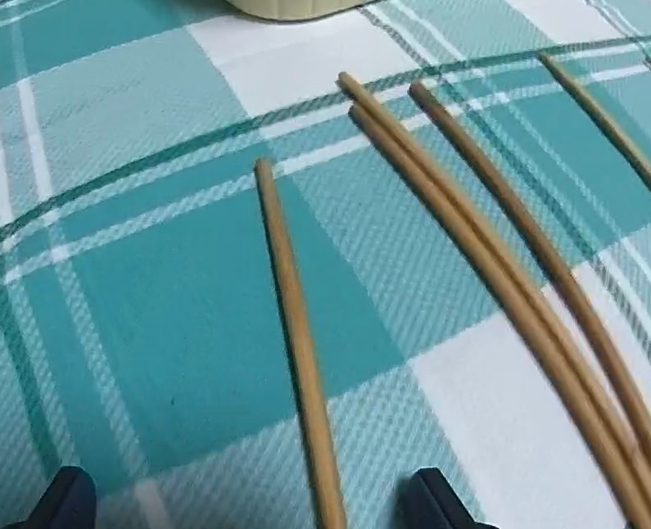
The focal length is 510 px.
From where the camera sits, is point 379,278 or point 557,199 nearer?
point 379,278

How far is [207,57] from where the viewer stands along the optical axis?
19.2cm

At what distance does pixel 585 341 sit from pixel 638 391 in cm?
2.4

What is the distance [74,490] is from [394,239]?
0.11 meters

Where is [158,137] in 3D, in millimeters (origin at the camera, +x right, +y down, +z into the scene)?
(-57, -46, 167)

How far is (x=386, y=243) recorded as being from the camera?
0.499 feet

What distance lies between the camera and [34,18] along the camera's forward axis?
0.21 meters

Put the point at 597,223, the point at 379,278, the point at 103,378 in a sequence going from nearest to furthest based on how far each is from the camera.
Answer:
the point at 103,378
the point at 379,278
the point at 597,223

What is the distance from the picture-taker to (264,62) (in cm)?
19.2

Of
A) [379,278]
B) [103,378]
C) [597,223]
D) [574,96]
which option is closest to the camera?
[103,378]

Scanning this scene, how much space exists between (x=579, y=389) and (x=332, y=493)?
7.8 cm

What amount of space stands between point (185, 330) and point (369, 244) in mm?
59

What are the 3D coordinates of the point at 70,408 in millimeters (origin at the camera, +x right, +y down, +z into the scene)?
(-67, 37, 117)

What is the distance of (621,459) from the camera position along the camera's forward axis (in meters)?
0.12

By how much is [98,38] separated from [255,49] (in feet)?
0.24

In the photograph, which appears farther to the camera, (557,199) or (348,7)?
(348,7)

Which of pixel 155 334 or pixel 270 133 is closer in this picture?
pixel 155 334

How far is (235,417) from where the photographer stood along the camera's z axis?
0.398ft

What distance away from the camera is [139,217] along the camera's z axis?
5.86 inches

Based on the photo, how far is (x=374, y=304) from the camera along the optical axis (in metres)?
0.14

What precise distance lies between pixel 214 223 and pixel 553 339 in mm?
107

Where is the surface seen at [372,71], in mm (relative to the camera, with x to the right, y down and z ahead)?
(21, -78, 194)

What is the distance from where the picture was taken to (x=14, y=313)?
128 mm
